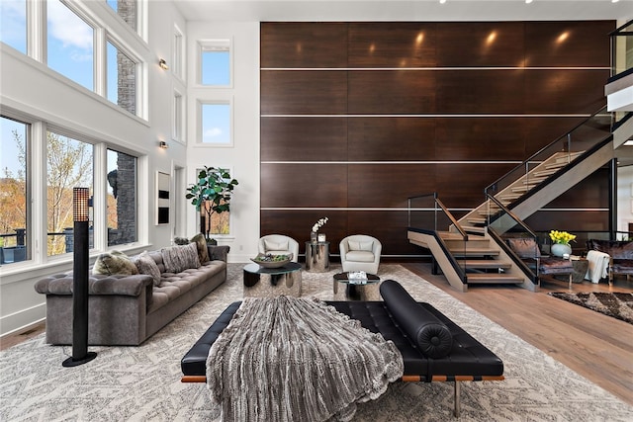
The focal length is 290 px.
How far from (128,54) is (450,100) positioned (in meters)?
6.88

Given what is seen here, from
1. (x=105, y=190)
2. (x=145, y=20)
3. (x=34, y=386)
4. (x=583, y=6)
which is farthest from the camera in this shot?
(x=583, y=6)

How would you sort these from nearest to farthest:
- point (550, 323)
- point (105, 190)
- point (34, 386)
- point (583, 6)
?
point (34, 386) < point (550, 323) < point (105, 190) < point (583, 6)

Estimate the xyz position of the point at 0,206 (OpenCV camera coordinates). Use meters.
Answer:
(-3.42, -0.05, 3.16)

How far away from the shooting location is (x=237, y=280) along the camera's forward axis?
5316 mm

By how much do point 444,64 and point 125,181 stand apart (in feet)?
24.4

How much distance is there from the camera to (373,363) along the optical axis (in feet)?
5.57

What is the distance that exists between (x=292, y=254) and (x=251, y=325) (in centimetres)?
409

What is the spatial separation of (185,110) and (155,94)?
143cm

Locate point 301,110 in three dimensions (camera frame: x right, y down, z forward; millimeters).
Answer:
(-376, -2474, 7152)

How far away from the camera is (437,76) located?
7.11 m

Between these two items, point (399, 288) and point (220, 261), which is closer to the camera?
point (399, 288)

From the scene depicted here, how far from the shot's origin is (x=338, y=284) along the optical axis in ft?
12.5

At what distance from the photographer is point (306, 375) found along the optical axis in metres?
1.61

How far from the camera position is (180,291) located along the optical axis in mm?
3361

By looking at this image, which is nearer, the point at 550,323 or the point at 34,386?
the point at 34,386

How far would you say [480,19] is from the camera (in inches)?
278

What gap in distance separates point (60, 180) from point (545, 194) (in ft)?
28.8

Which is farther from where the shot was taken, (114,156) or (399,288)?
(114,156)

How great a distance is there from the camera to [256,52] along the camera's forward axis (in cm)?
718

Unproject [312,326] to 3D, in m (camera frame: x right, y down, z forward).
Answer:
(-0.03, 0.82, 2.06)

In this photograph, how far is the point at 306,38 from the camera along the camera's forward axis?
7.10m

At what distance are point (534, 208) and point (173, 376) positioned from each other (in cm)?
740
